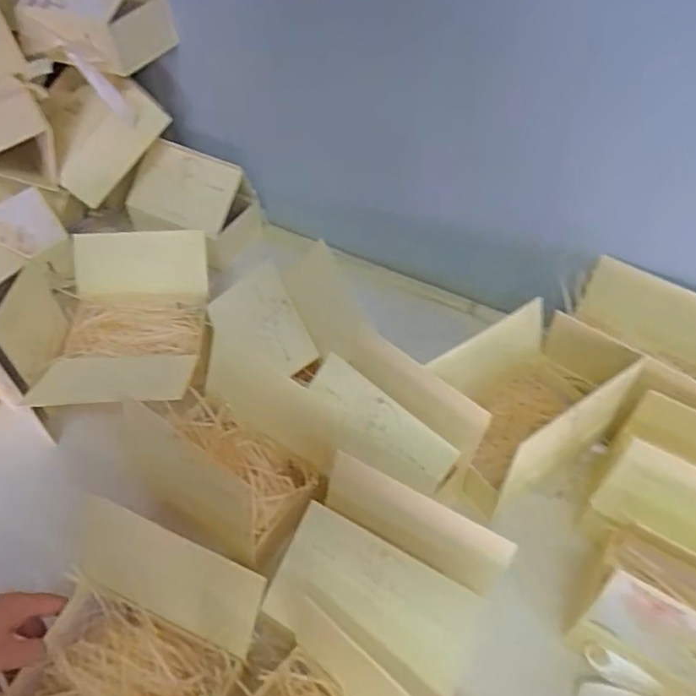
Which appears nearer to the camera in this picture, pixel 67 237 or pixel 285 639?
pixel 285 639

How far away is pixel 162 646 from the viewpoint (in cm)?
48.8

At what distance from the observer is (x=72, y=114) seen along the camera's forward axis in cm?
76.9

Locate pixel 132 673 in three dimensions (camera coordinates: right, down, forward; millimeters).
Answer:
(-174, 263, 477)

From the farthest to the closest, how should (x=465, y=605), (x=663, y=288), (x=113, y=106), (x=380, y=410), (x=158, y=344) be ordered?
1. (x=113, y=106)
2. (x=158, y=344)
3. (x=663, y=288)
4. (x=380, y=410)
5. (x=465, y=605)

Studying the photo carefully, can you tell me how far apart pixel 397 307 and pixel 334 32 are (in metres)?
0.34

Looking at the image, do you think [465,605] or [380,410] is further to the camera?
[380,410]

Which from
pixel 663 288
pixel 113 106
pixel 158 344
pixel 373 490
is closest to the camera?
pixel 373 490

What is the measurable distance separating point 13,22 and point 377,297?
0.57 metres

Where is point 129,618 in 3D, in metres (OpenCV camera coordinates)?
(-0.186, 0.231, 0.502)

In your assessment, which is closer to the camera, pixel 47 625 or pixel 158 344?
pixel 47 625

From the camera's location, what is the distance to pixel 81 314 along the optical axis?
0.70 m

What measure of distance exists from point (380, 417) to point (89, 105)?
0.56 m

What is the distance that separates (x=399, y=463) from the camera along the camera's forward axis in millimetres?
532

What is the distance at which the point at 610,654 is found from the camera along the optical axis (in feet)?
1.58

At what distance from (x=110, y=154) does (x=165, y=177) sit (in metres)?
0.09

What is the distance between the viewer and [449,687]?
17.74 inches

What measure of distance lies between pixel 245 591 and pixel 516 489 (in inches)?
10.81

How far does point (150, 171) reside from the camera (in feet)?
2.69

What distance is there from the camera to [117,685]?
1.547 ft

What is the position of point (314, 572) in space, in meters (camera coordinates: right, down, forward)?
(-0.027, 0.183, 0.484)

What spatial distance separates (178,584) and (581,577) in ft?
1.30

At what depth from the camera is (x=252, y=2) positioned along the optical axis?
0.59m
